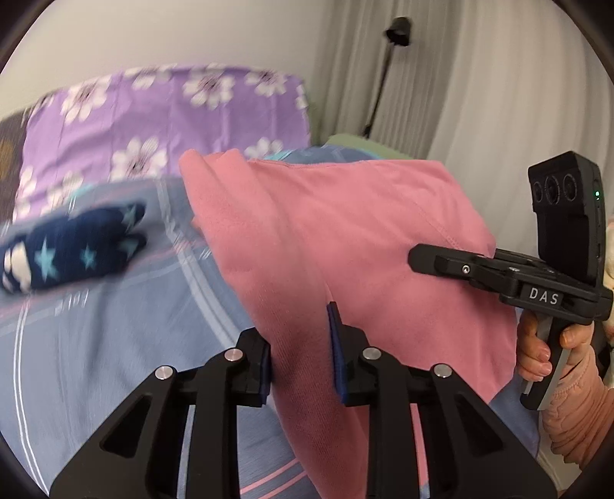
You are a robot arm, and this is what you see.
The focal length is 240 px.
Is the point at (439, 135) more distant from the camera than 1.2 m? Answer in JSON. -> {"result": false}
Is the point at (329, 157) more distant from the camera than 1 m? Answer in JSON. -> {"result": false}
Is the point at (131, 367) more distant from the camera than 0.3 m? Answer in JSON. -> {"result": false}
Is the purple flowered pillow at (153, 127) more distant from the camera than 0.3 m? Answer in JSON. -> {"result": true}
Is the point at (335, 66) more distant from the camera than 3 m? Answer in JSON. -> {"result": false}
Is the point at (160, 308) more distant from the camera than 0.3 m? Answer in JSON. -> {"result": false}
